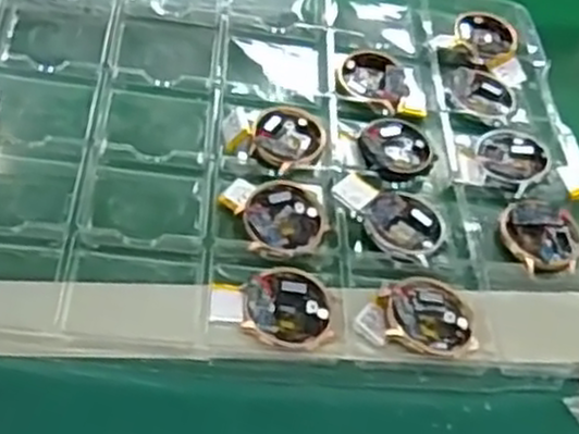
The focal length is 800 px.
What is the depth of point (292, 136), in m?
0.48
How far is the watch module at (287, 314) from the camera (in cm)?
40.3
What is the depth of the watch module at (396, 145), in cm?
48.8
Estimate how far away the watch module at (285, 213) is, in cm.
44.0
